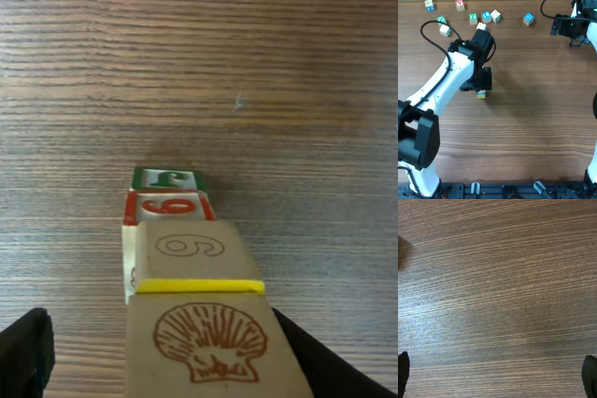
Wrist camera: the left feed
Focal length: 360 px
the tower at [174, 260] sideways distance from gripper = right: 5 mm
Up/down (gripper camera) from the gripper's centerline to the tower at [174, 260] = up
